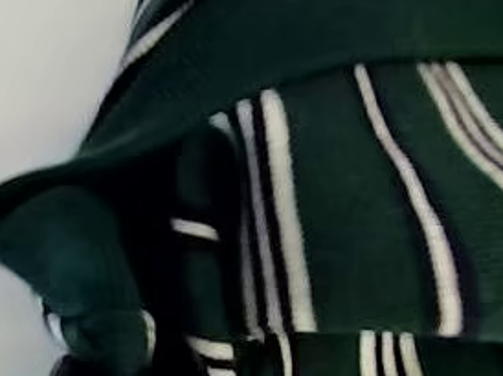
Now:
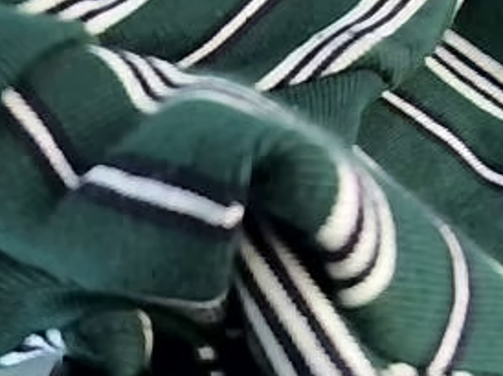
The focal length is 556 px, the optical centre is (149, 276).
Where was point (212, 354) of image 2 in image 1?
moved
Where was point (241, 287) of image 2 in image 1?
moved
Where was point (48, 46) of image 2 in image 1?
moved
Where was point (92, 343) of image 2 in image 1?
on the gripper
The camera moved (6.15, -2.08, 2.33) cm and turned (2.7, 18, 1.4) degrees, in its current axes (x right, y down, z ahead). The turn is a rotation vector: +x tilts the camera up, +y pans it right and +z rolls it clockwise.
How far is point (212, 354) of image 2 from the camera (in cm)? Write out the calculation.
Match in image 1: it moved, so can't triangulate
Estimated depth ~ 7.5 cm
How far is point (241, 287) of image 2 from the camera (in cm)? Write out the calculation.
Match in image 1: it moved, so can't triangulate
Estimated depth ~ 6.8 cm
